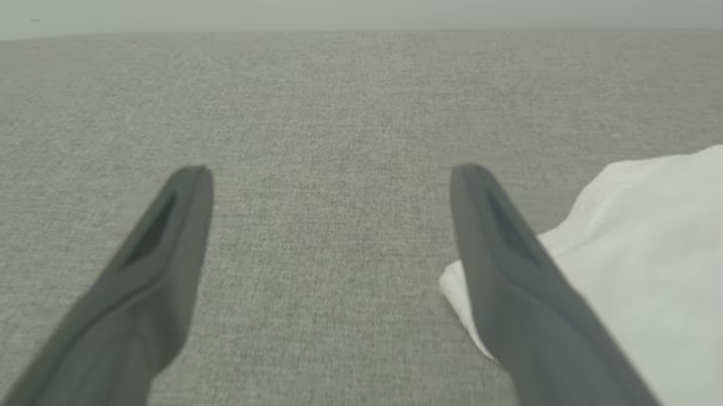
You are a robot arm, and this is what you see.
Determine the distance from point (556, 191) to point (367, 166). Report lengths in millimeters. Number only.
82
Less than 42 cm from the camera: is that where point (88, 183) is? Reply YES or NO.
YES
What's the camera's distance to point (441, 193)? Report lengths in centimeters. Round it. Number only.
26
